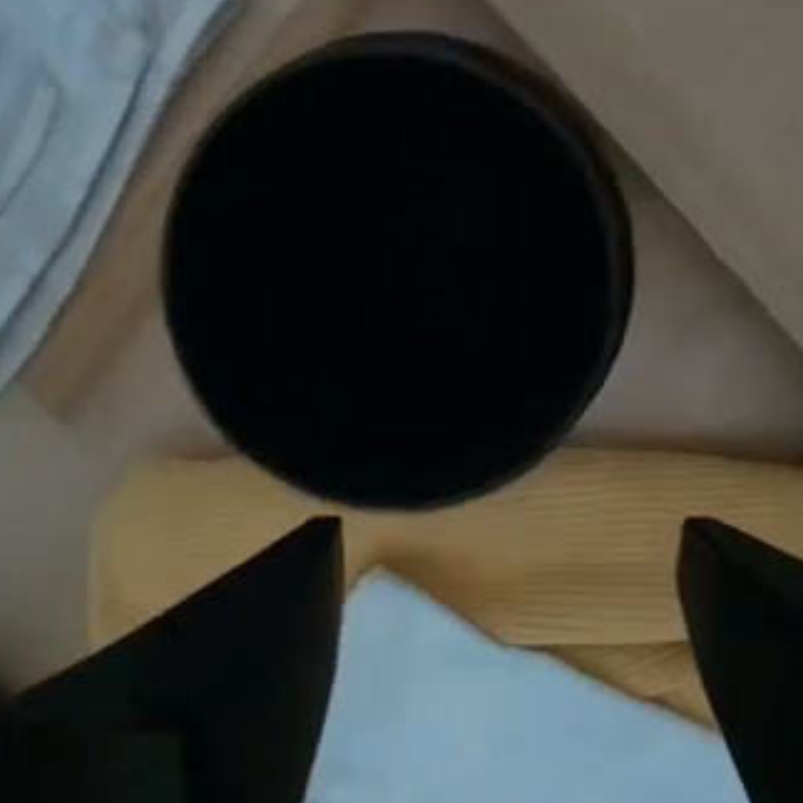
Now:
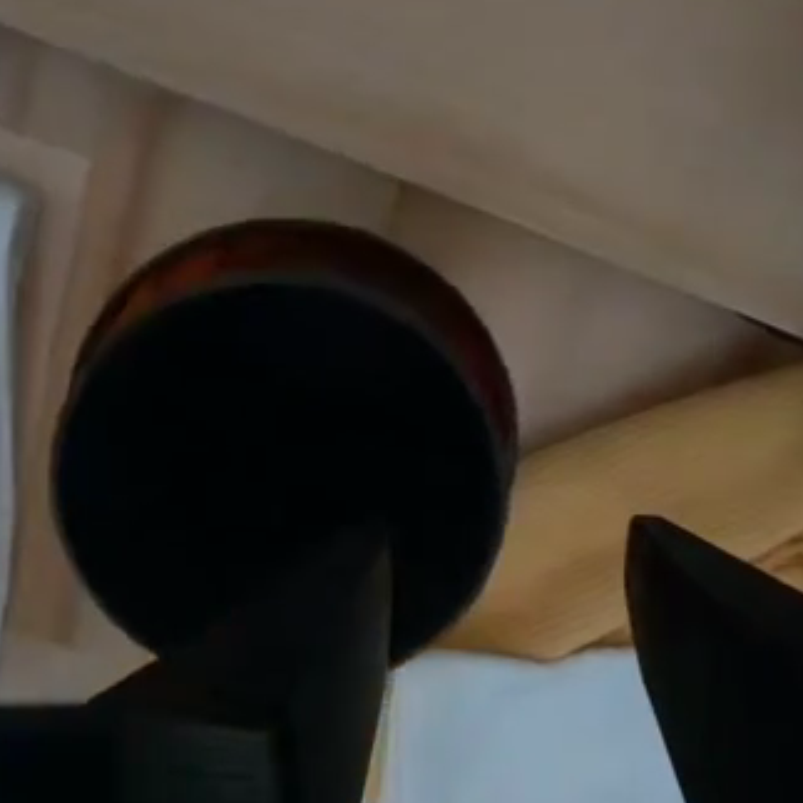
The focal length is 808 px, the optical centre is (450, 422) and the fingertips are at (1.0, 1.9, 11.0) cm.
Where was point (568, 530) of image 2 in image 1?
[581, 531]
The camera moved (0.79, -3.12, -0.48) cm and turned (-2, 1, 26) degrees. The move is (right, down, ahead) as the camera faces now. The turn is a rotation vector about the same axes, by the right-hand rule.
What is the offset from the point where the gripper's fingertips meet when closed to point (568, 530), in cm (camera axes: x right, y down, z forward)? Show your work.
Same point in image 1: (581, 531)
Lens distortion: small
Without the rotation = (581, 531) rotated by (2, -1, -26) degrees = (595, 438)
Disparity in y = 438 - 530 = -92 px
Pixels from centre = 438 - 422 = 16 px
Depth = (focal length * move down - pixels from centre * move ahead) / disparity = (808 * (-3.12) - 16 * (-0.48)) / (-92) = (-2520.96 - (-7.68)) / (-92) = -2513.28 / (-92) = 27.3 cm
Right of the camera = (x - centre x) * depth / focal length = (568 - 450) * 27.3 / 808 = 4.0 cm
Down from the camera = (y - centre y) * depth / focal length = (530 - 422) * 27.3 / 808 = 3.6 cm
Offset = (right, down, depth) - fingertips = (4.0, 3.6, 27.3) - (1.0, 1.9, 11.0) = (3.0, 1.7, 16.3) cm
Would closing now pinch that exact spot? no
